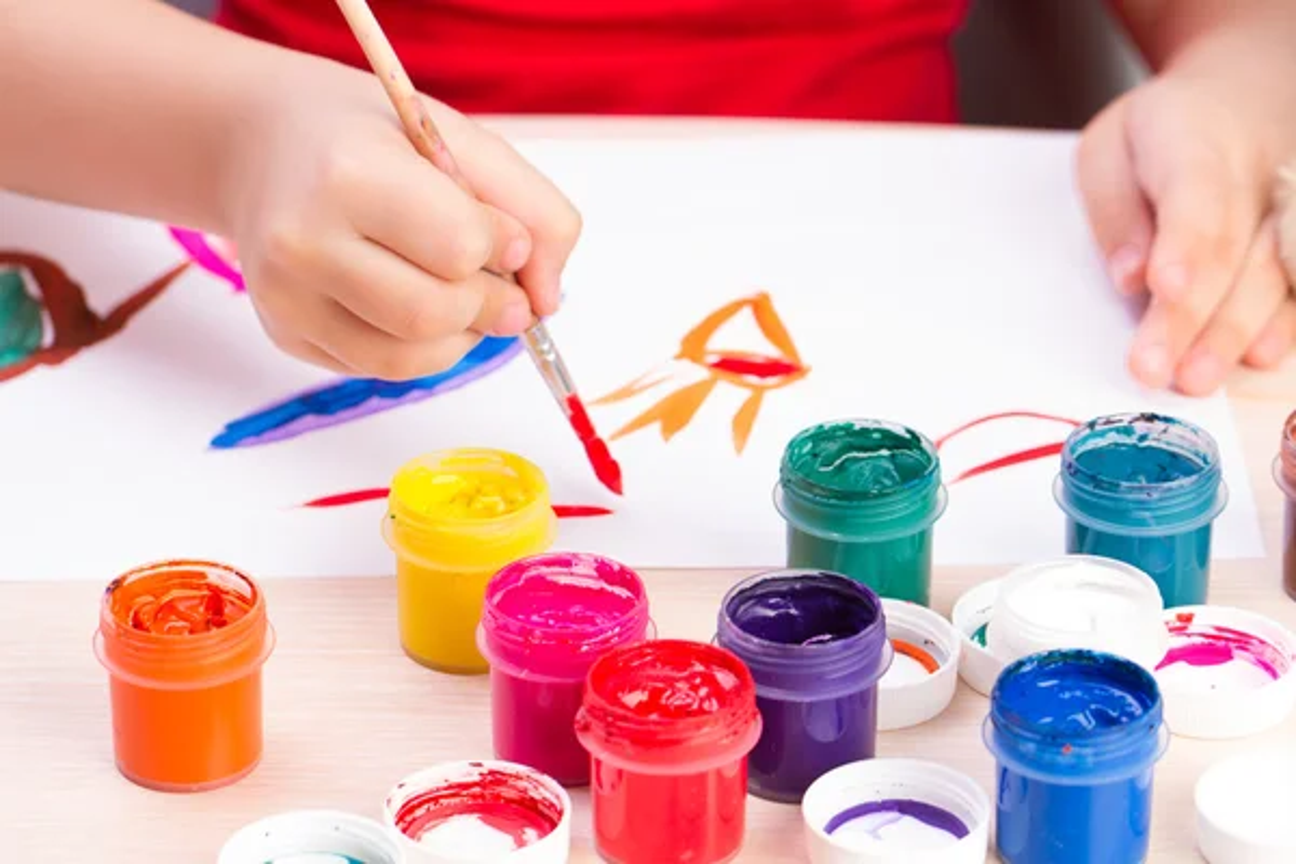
depth of the paint jar @ <184, 672> ... 0.640 m
depth of the teal paint jar @ <1145, 500> ... 0.688 m
depth of the yellow paint jar @ <459, 545> ... 0.681 m
